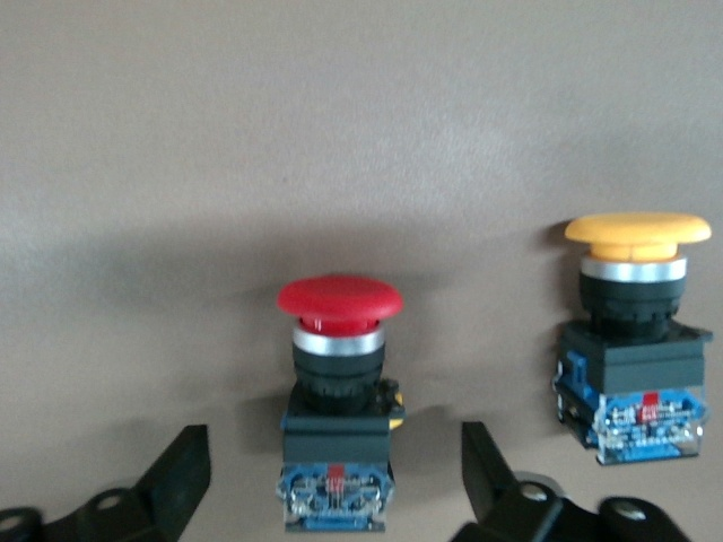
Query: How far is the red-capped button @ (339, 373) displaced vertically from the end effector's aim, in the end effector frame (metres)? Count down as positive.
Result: -0.034
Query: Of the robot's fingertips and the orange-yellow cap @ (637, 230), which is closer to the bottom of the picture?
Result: the robot's fingertips
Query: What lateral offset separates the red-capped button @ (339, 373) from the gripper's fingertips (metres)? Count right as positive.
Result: +0.003
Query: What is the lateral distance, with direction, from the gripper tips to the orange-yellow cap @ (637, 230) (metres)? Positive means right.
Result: +0.088
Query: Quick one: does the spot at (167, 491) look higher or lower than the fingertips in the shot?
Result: lower
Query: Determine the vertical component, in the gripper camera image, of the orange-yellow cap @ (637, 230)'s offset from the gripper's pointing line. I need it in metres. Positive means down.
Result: -0.076
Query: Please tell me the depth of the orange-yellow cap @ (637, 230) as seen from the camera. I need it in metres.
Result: 0.122
